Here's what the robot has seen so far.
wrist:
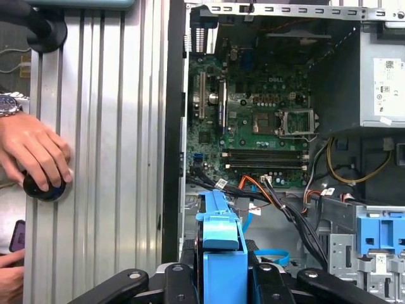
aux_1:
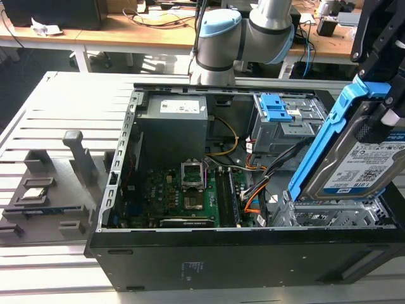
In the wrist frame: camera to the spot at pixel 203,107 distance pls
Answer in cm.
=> 46 cm
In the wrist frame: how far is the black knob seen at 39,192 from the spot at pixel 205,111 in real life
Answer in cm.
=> 32 cm
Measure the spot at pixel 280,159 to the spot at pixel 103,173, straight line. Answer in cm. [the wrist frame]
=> 34 cm
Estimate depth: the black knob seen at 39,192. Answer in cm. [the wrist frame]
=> 43 cm
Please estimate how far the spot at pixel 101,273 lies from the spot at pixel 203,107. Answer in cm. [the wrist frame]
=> 37 cm
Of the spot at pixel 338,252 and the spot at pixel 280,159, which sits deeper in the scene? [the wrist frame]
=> The spot at pixel 280,159
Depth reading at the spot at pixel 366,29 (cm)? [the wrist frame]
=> 34 cm
